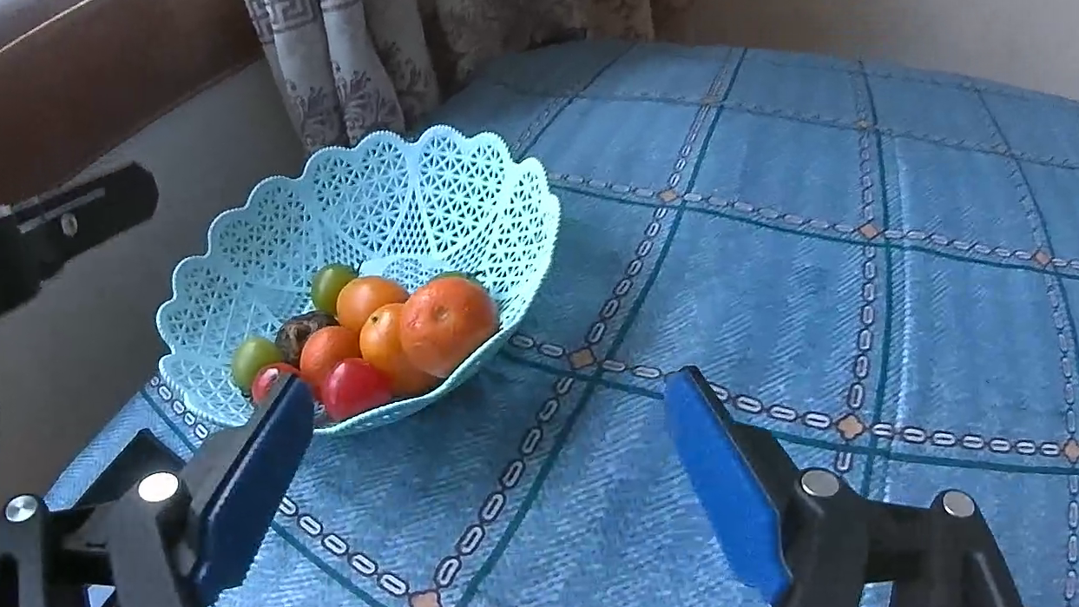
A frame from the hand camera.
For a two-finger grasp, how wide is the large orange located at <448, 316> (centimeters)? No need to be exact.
Approximately 4cm.
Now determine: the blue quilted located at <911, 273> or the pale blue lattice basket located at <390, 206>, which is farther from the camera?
The pale blue lattice basket.
